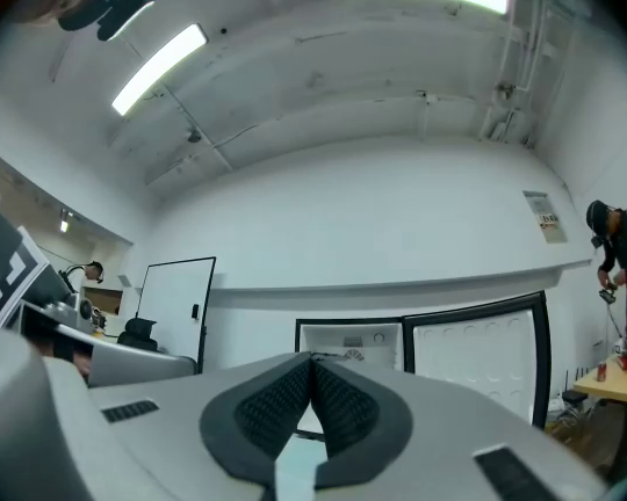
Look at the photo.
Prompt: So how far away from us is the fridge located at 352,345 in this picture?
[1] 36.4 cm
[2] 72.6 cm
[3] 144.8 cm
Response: [2]

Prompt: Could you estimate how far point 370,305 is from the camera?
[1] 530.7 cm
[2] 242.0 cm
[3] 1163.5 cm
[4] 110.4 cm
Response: [4]

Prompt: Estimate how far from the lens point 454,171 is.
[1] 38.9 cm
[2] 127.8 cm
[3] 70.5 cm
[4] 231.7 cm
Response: [2]

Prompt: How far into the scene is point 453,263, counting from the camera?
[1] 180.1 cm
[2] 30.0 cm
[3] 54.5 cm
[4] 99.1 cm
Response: [4]

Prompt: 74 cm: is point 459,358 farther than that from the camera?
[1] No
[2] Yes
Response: [1]

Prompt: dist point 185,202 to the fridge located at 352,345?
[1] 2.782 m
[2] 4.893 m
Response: [1]

